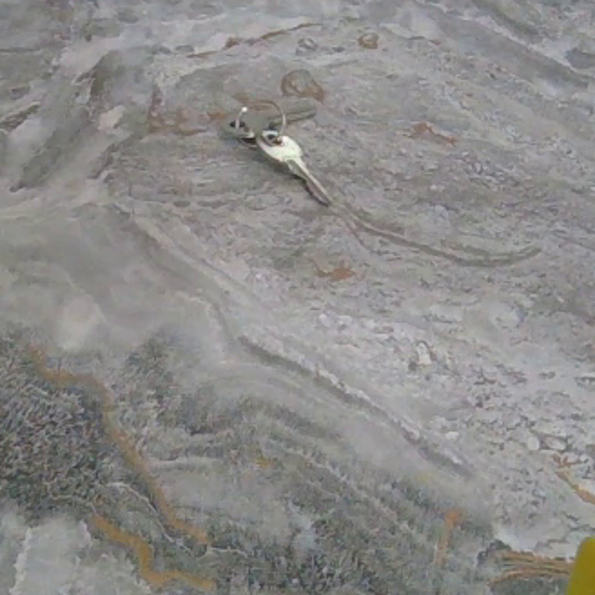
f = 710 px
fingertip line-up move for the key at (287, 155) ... right: 2.1 centimetres, then up: 2.3 centimetres
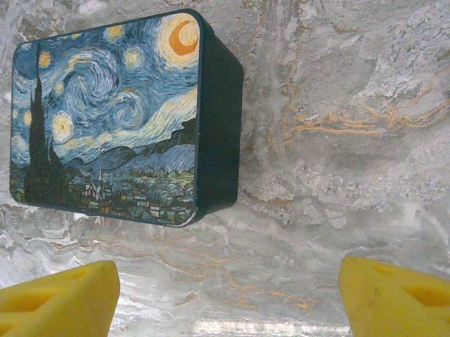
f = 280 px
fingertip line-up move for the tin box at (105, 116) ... left: 8.1 centimetres, then up: 2.6 centimetres
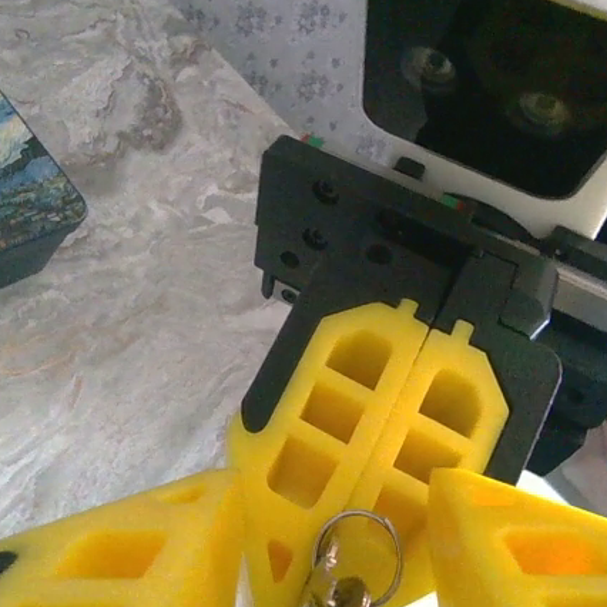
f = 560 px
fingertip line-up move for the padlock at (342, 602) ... right: 0.1 centimetres, then down: 1.1 centimetres
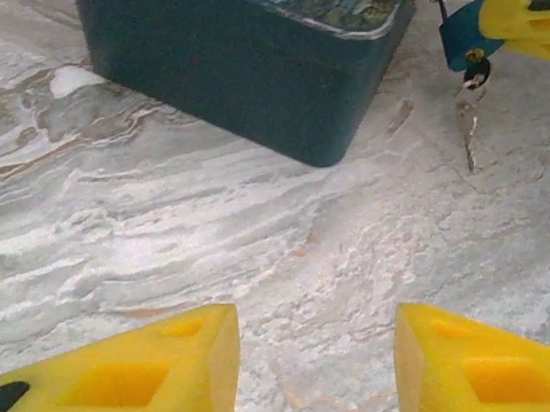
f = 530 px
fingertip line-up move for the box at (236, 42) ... left: 2.8 centimetres, then up: 2.2 centimetres
